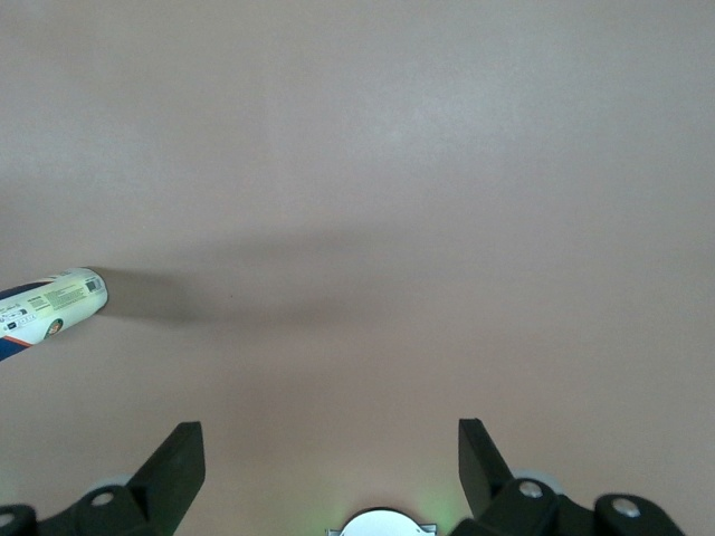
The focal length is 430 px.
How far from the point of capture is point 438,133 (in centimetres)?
57.3

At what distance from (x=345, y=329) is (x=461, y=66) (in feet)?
1.289

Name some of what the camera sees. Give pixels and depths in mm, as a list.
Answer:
- can (50,308): 523 mm

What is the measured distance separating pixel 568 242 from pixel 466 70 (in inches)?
10.69

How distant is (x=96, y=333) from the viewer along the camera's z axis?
0.656 meters

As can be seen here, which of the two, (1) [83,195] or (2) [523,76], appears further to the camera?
(1) [83,195]

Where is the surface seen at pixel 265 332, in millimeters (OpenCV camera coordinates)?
(-141, 93, 647)

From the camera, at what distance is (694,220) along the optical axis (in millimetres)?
589

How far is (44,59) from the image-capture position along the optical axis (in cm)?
56.6

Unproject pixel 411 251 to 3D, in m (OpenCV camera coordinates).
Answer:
(0.073, -0.025, 0.611)

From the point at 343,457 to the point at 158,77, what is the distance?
24.37 inches

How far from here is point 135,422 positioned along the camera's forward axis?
68.9cm

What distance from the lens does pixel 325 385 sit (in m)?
0.664

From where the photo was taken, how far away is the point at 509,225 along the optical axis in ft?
1.963

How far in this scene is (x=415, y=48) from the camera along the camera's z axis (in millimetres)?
550

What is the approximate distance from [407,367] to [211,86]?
1.578 feet

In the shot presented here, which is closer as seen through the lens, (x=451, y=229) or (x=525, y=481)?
(x=525, y=481)

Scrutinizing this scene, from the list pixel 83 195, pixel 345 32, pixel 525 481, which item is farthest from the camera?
pixel 83 195
